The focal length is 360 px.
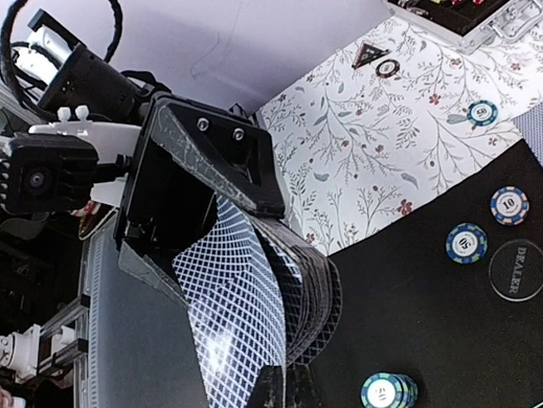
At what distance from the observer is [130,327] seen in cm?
60.3

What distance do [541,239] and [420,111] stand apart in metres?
0.236

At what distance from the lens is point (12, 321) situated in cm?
233.1

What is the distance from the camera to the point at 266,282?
0.109 meters

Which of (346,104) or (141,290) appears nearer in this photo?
(346,104)

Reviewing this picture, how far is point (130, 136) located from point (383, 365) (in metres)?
0.309

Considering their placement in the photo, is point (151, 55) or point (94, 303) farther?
point (94, 303)

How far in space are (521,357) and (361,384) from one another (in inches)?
6.36

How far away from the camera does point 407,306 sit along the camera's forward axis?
33.7cm

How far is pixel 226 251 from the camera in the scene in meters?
0.144

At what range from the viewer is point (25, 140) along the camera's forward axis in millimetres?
132

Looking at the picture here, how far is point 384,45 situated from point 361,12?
0.433 feet

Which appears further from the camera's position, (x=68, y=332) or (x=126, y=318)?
(x=68, y=332)

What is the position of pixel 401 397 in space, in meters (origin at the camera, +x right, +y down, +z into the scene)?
(0.115, 0.174, 0.274)

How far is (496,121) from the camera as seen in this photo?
1.186 ft

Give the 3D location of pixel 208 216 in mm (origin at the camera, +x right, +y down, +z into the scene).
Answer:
(-37, 7, 211)

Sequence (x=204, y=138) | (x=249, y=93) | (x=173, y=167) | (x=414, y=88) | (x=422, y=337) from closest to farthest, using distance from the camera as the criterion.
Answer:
1. (x=204, y=138)
2. (x=173, y=167)
3. (x=422, y=337)
4. (x=414, y=88)
5. (x=249, y=93)

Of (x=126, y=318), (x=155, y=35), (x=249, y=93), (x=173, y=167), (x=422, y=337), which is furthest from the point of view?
(x=249, y=93)

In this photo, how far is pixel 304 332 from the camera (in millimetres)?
114

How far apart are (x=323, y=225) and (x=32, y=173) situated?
0.365m

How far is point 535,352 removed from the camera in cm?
24.0

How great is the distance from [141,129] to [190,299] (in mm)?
103

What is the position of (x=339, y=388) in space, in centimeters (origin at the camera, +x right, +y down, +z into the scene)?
(7.1, 19.5, 33.8)
